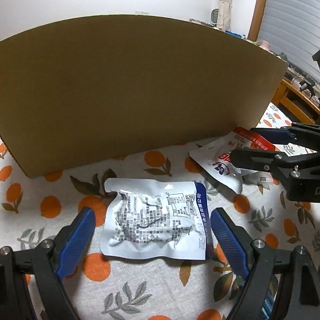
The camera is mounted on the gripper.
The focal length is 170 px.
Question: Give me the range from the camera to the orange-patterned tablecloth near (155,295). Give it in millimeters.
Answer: About 84 mm from the camera.

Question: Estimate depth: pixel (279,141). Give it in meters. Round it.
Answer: Its depth is about 0.16 m.

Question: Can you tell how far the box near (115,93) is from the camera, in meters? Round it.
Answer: Roughly 0.10 m.

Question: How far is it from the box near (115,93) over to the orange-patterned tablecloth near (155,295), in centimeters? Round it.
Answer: approx 14 cm

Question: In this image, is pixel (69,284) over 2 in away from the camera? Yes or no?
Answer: Yes

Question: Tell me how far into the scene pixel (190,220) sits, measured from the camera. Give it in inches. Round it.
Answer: Maybe 4 in.

